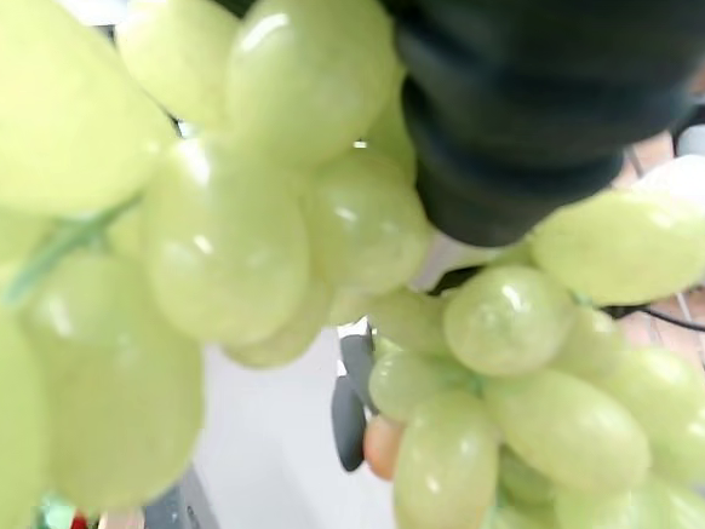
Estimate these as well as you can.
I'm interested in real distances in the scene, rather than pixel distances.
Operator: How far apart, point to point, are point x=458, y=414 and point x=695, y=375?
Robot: Around 0.064 m.
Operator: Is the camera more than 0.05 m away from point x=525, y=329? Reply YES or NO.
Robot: YES
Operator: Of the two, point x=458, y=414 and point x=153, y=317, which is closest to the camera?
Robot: Point x=153, y=317 is nearer.
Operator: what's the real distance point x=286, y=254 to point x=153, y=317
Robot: It's about 0.024 m.
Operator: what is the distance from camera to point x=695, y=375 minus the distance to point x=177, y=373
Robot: It's 0.029 m deeper.
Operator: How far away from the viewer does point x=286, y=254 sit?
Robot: About 0.063 m.
